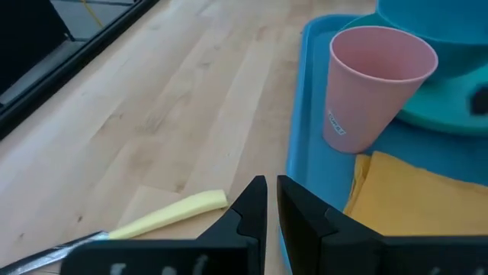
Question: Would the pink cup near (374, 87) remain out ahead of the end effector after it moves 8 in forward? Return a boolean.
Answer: False

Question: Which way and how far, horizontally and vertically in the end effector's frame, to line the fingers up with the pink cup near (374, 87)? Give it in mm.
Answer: 91 right / 28 up

